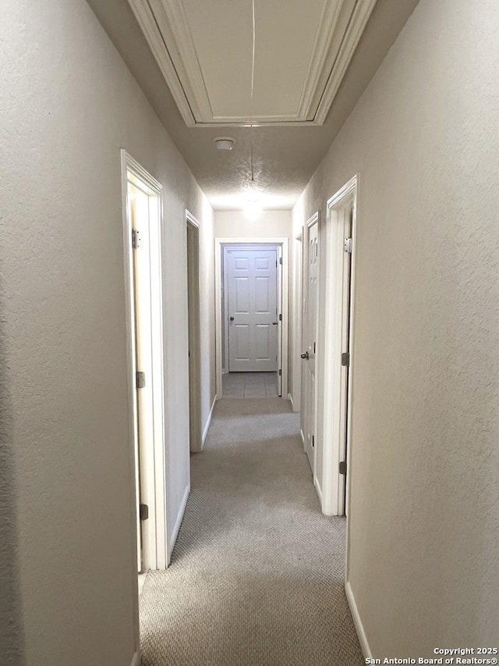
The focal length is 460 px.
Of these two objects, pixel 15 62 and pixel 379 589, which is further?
pixel 379 589

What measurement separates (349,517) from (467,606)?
4.21 feet

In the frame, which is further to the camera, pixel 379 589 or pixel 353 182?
pixel 353 182

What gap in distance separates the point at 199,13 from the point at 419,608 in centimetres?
175

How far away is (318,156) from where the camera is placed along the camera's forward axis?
294 centimetres

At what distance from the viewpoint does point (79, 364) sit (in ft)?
3.93

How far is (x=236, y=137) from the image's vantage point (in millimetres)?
2504

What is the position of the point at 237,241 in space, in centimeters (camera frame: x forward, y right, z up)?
(556, -15, 111)

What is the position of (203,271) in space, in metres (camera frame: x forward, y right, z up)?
(4.37, -0.44, 0.59)

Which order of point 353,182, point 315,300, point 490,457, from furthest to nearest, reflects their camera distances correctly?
1. point 315,300
2. point 353,182
3. point 490,457

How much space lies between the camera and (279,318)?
583cm

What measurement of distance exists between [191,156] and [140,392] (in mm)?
1569

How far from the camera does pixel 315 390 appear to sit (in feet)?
11.1

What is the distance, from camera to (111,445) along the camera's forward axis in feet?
4.90

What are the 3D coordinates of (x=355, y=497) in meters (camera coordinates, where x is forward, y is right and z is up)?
(2.08, 0.48, -0.75)

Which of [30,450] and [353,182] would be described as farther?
[353,182]

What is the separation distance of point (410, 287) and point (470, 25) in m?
0.64

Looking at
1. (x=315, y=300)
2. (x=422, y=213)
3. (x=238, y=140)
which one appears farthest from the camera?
(x=315, y=300)

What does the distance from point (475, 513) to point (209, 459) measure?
3.15m

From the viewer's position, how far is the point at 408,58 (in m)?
1.34

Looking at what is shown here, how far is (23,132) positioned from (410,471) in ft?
4.25

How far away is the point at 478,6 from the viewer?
93 centimetres

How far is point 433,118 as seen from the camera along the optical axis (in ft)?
3.80
